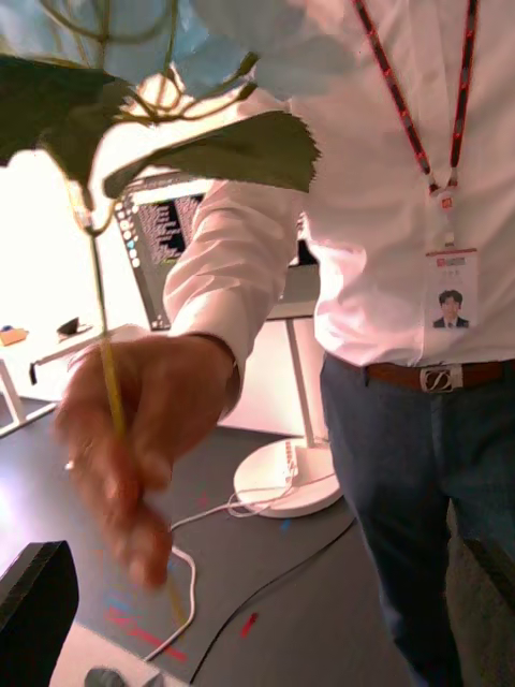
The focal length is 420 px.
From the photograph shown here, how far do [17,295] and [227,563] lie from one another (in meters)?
2.428

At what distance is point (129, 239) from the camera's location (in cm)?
171.3

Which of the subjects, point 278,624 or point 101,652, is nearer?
point 101,652

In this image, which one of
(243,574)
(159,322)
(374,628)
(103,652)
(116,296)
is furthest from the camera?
(116,296)

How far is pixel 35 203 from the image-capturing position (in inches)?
98.98

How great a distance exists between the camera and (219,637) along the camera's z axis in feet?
4.196

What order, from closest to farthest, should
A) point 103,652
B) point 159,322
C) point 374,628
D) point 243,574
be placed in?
1. point 103,652
2. point 374,628
3. point 243,574
4. point 159,322

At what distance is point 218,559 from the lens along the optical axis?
1.579 metres

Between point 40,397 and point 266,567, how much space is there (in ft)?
9.234

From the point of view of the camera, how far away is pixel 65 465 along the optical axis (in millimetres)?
2494

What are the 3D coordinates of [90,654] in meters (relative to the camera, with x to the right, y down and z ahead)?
(-0.196, 0.376, 0.507)

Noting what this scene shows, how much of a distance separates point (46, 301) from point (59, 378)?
0.742 meters

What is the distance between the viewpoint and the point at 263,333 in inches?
82.07

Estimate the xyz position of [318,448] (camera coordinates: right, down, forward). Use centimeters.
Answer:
(32.0, 50.1, 204.9)

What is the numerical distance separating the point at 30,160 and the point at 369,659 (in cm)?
276.7

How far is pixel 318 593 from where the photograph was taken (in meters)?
1.353

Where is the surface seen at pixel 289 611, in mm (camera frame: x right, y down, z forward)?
(116, 840, 1317)

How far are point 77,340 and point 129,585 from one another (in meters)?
1.332

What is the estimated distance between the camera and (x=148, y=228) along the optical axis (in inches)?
65.24

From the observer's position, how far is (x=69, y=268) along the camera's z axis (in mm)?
2620

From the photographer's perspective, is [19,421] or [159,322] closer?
[159,322]

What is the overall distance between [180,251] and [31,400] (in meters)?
2.685

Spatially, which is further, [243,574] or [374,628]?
[243,574]
